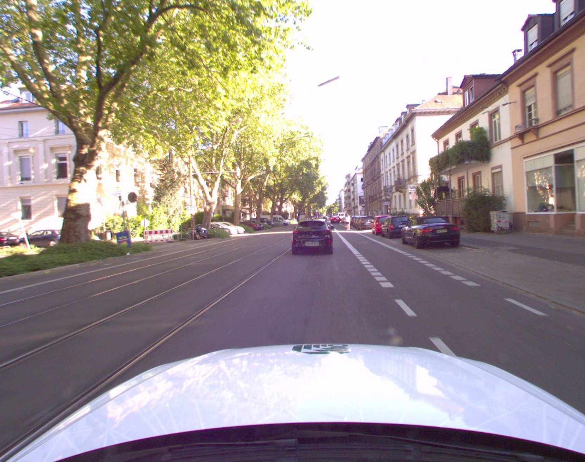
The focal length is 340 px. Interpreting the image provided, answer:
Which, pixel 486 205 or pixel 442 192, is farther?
pixel 442 192

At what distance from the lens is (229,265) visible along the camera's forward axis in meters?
11.5

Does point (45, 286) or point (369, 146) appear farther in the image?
point (369, 146)

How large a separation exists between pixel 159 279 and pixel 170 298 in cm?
275

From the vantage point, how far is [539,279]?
7.05 meters

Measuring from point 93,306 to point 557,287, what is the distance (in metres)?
8.84

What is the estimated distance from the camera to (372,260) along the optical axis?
38.4 feet

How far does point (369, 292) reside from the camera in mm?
6801

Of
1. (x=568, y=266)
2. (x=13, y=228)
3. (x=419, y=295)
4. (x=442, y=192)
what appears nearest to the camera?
(x=419, y=295)

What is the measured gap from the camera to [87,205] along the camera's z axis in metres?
16.8

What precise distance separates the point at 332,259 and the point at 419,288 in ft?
17.9

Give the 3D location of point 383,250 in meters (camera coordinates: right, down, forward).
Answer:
(4.05, 0.82, 14.92)

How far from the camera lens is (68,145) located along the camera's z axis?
32.4m

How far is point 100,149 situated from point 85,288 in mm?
11424

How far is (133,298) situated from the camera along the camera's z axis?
7232 mm

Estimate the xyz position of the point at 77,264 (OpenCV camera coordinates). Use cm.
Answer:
(-880, 133, 1486)

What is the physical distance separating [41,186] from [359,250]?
3176 centimetres

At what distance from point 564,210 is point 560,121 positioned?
12.5 feet

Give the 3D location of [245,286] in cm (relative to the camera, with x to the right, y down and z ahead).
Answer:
(-102, 120, 784)

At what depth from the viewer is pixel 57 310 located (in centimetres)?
675

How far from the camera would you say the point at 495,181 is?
19.8m

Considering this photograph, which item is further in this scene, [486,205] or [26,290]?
[486,205]

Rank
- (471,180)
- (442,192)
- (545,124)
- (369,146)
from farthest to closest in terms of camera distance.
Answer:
(369,146) → (442,192) → (471,180) → (545,124)
